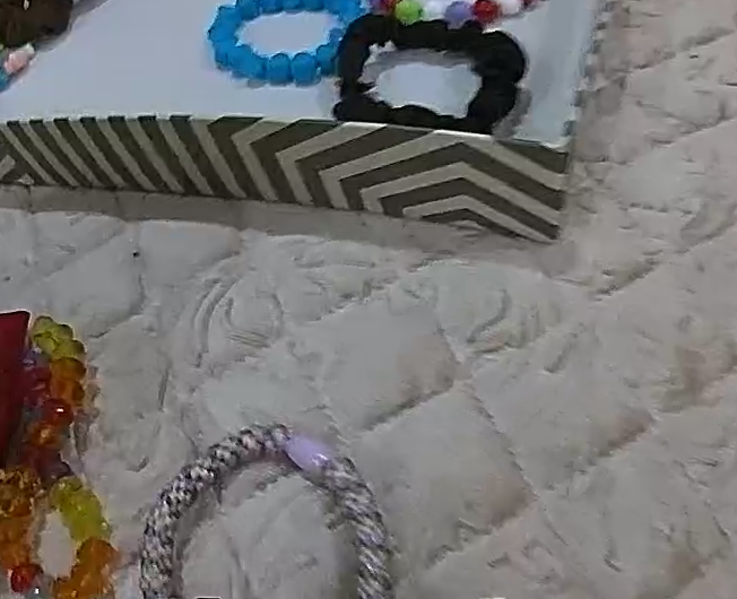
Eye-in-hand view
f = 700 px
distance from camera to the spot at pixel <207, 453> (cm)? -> 15.8
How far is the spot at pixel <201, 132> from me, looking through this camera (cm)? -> 18.3
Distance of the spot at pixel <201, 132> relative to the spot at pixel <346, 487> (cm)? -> 10.2
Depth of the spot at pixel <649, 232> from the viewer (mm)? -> 183
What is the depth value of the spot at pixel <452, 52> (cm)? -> 23.2
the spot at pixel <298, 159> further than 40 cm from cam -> no
